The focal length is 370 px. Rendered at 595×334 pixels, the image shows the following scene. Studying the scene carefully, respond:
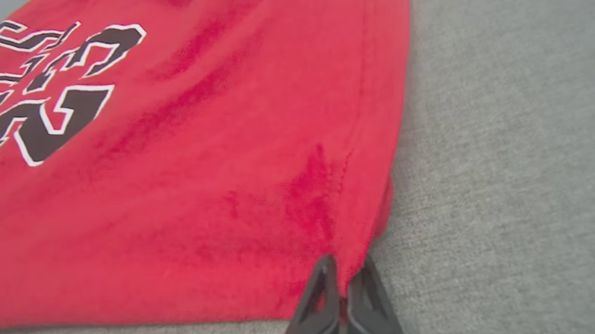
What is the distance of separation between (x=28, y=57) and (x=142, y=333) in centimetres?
19.6

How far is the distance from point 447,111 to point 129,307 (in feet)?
0.384

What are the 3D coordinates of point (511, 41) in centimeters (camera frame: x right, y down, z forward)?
(6.6, -3.9, 11.6)

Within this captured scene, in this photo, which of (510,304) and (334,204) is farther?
(334,204)

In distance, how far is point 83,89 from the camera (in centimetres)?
19.0

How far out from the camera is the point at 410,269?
0.088 m

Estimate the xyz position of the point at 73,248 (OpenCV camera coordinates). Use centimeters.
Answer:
(-8.0, 2.9, 13.8)

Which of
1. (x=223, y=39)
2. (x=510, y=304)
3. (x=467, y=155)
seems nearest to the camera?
(x=510, y=304)

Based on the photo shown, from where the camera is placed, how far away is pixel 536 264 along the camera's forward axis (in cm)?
7.6

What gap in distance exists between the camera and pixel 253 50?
0.515 ft

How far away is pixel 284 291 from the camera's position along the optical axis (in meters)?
0.101

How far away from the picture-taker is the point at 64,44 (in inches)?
9.00

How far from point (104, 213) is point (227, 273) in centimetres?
5.7

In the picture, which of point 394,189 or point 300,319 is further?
point 394,189

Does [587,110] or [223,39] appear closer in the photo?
[587,110]

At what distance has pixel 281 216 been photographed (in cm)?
10.9

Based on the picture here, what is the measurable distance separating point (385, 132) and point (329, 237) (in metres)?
0.036

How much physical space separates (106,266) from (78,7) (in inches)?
7.43

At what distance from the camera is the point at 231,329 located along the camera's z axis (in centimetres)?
10.3

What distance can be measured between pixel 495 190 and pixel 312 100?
0.228 ft

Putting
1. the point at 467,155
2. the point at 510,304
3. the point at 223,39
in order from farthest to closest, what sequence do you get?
the point at 223,39 > the point at 467,155 > the point at 510,304

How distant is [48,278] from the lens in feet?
0.448

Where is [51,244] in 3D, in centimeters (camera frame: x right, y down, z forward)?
(-9.0, 2.9, 14.3)
